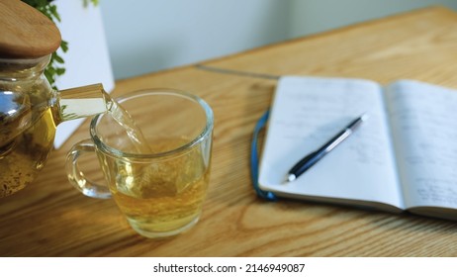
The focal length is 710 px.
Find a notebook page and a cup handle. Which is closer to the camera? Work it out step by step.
Notebook page: pixel (319, 125), depth ~ 67.3 cm
Cup handle: pixel (79, 174), depth ~ 56.0 cm
Comparison: 56.0 < 67.3
Answer: cup handle
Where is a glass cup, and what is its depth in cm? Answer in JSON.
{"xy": [155, 168], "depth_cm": 53.6}
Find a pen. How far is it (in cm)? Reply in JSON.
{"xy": [323, 149], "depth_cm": 62.7}
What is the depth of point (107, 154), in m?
0.529
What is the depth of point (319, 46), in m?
0.854
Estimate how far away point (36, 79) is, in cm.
48.8
